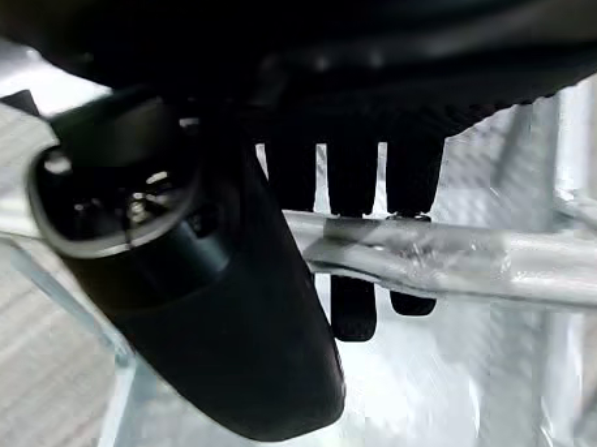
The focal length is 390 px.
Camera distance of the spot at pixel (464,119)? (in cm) Approximately 6.6 cm.
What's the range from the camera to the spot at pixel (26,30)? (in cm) It's roughly 5.2 cm from the lens.
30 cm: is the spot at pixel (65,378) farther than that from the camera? yes
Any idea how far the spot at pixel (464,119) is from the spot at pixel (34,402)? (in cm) Roughly 84.7 cm in a straight line.
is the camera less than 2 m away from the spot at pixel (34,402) yes
